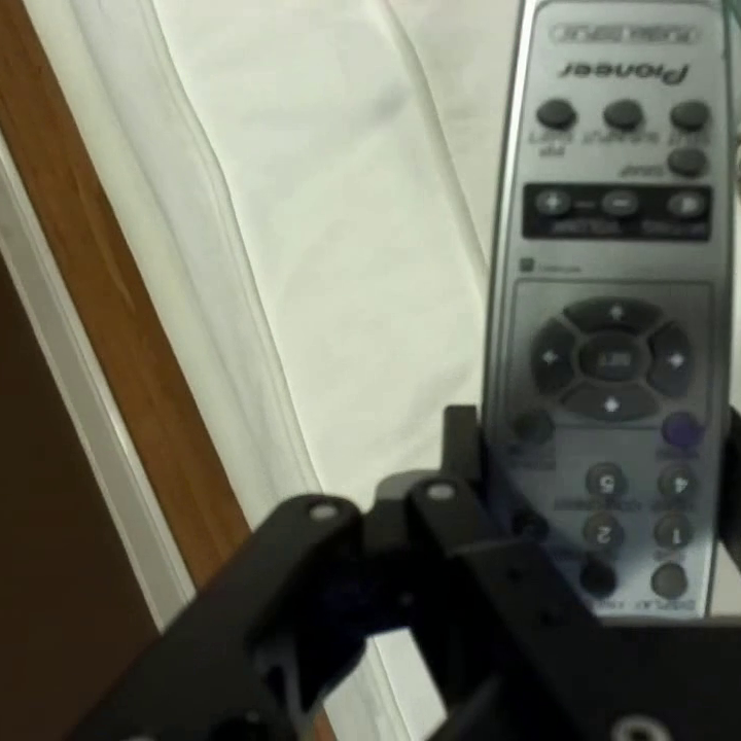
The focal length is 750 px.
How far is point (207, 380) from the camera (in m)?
0.469
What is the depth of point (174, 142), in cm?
36.8
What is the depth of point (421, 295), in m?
0.335
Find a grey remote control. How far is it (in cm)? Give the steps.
Location: (611, 271)
Edge pixels: (489, 303), (731, 312)
Apparent size = sqrt((731 - 489)^2 + (312 - 303)^2) = 242 px
Physical size ≈ 4.7 cm
Distance from the camera = focal length * physical size / apparent size = 750 * 4.7 / 242 = 14.6 cm
